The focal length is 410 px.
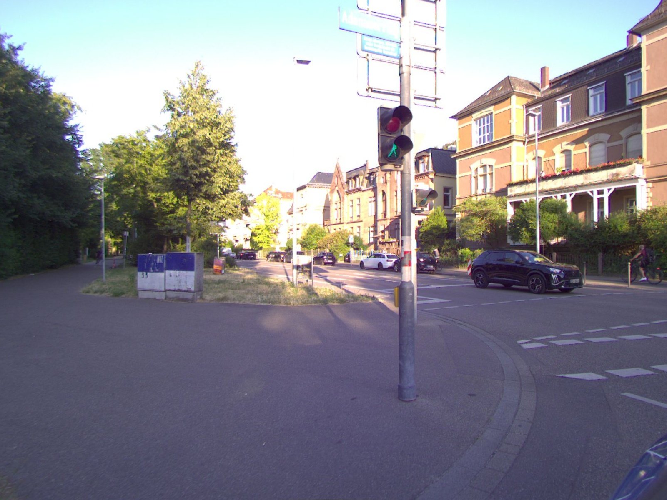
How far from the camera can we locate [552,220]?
27.7 meters

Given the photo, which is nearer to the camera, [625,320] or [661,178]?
[625,320]

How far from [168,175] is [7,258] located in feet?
28.5

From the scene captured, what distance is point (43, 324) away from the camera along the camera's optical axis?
7901mm

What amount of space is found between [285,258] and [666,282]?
141ft

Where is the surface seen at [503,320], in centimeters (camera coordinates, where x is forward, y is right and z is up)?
(900, 367, -145)

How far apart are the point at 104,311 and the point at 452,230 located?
3893cm

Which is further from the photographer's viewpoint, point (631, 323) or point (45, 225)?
point (45, 225)

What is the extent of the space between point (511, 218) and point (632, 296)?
2308 centimetres

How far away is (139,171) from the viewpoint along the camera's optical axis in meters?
31.5

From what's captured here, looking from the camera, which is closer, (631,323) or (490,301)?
(631,323)

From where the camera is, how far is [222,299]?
38.5ft

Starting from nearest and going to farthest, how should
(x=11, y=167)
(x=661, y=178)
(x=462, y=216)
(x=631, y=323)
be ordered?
(x=631, y=323) → (x=11, y=167) → (x=661, y=178) → (x=462, y=216)

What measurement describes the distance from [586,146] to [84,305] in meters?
33.5

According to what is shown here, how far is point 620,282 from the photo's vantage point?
19185 millimetres

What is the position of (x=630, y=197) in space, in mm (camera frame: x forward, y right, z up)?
(28265, 20049, 3424)

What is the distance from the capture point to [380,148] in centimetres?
401

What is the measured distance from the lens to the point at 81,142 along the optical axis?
966 inches

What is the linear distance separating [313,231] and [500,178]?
3335 centimetres

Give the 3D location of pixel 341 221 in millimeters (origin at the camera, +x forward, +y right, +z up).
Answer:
(65895, 1204, 4433)

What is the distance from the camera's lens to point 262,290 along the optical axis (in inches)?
543

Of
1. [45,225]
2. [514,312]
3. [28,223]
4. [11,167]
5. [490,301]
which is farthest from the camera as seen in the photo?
[45,225]

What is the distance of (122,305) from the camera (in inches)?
420
